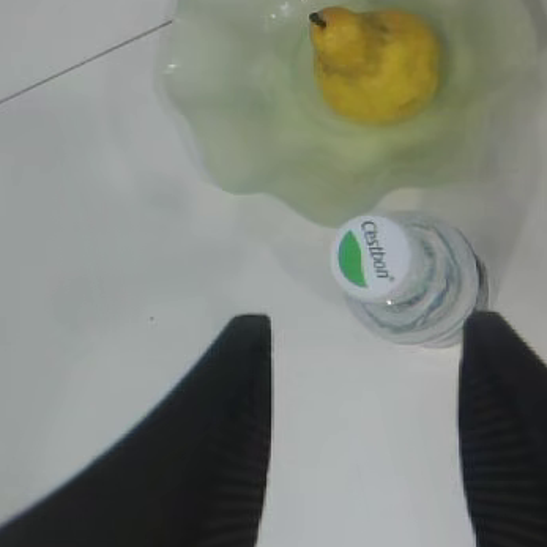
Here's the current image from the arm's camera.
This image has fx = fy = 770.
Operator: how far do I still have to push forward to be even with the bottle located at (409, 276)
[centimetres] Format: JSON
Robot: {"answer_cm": 14.1}
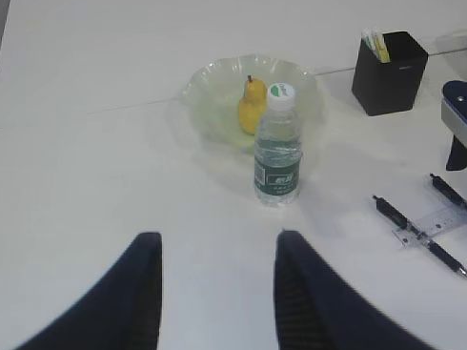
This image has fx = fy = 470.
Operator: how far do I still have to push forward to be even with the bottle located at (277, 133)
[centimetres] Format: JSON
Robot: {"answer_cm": 40.8}
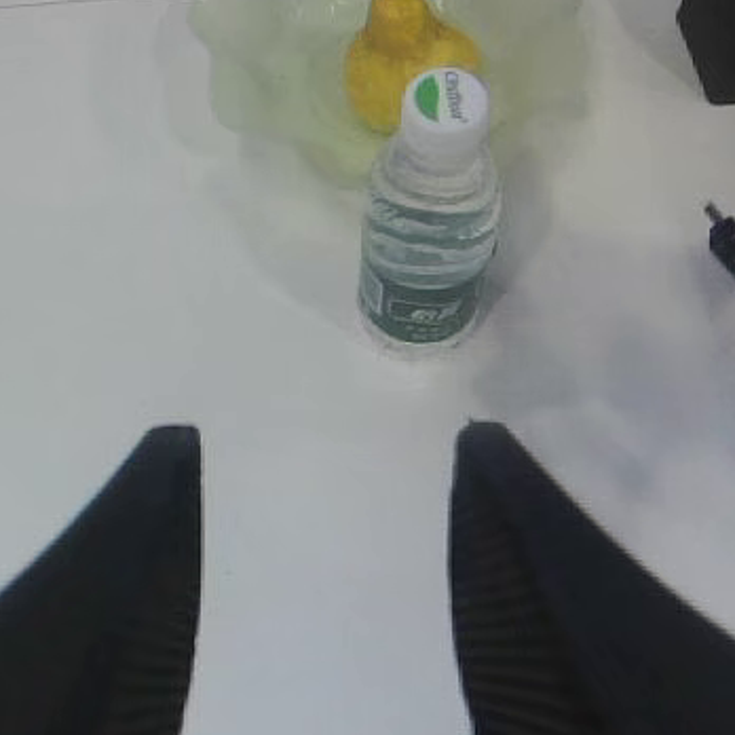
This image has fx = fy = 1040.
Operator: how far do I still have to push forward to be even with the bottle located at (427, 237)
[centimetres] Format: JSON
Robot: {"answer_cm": 28.8}
